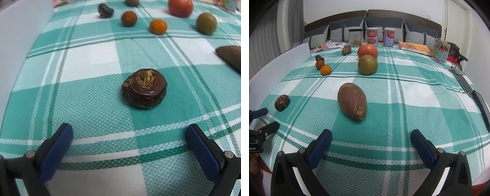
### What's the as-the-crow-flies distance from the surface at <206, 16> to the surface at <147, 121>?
Approximately 241 mm

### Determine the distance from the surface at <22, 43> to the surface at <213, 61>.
Approximately 317 mm

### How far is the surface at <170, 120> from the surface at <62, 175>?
Approximately 105 mm

